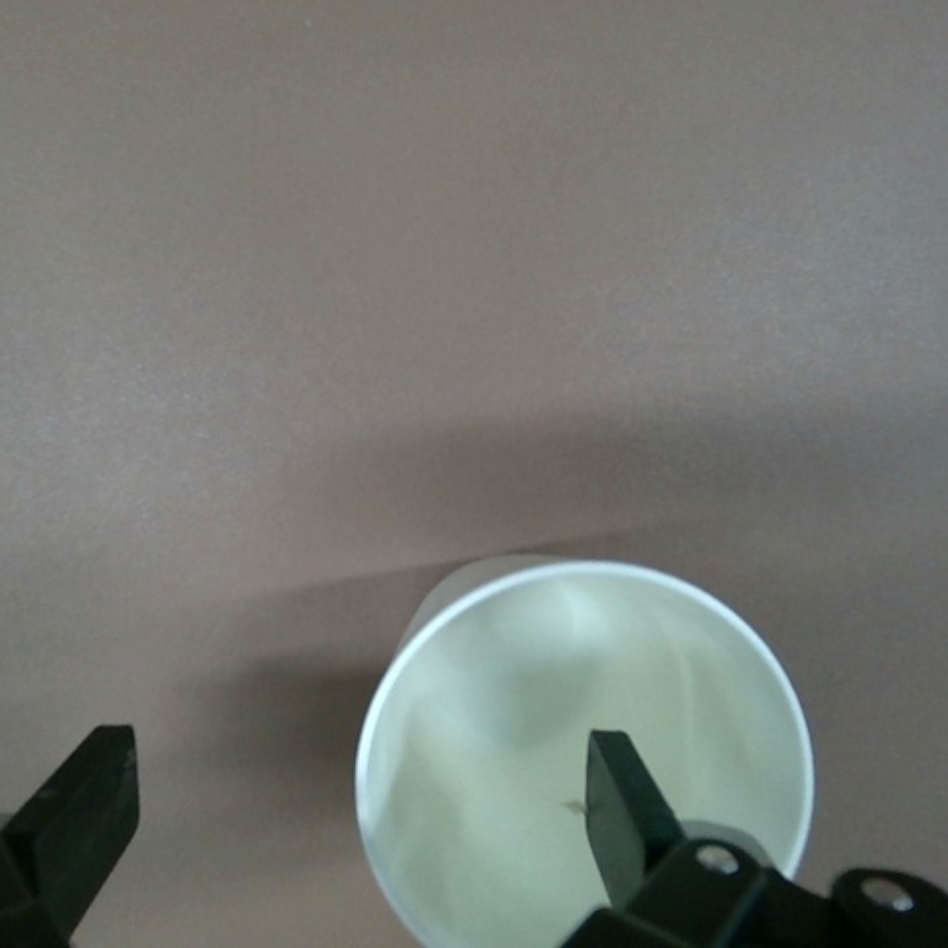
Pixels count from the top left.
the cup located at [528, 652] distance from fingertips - 0.06 m.
